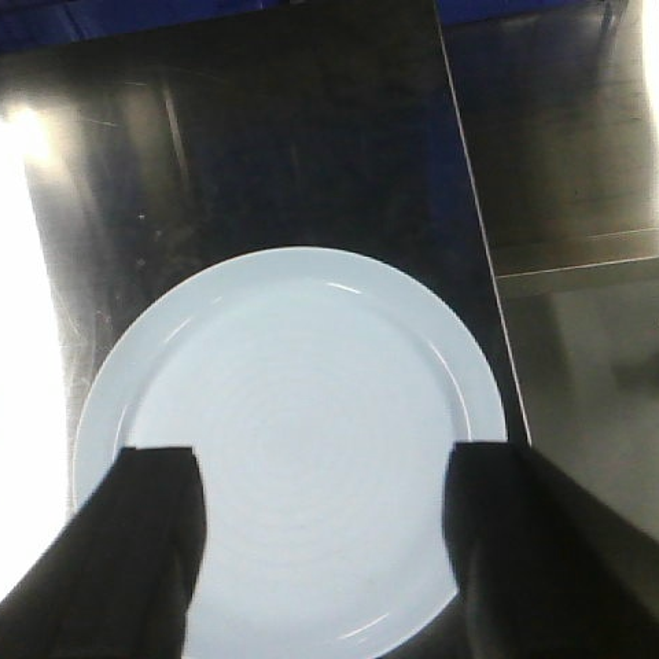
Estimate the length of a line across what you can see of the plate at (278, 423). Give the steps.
Physical span ≈ 18.3 cm
Opposite edges: (182, 284), (419, 628)
Span in the image = √((419 - 182)² + (628 - 284)²) = 418 px
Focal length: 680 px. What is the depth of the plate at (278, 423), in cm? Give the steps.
Distance = focal length · physical span / span in the image = 680 · 18.3 / 418 = 29.8 cm
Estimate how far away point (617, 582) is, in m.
0.075
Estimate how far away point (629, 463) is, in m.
1.054
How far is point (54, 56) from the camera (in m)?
0.463
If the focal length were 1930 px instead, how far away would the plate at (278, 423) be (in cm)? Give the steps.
Distance = focal length · physical span / span in the image = 1930 · 18.3 / 418 = 84.5 cm
